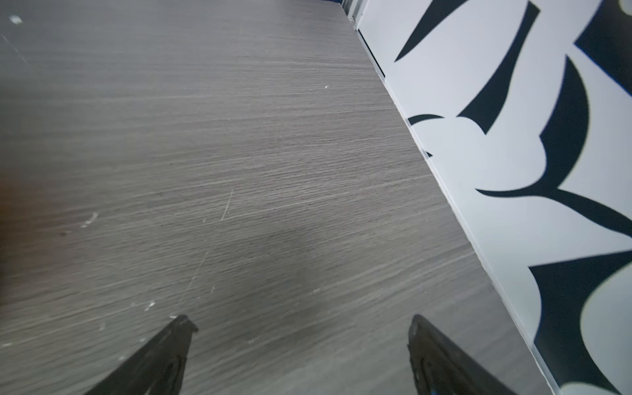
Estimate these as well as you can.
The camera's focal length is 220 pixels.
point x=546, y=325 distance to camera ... 22.3 cm
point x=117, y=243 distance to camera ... 15.2 cm
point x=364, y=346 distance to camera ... 16.5 cm
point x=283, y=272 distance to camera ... 17.3 cm
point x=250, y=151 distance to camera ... 21.2 cm
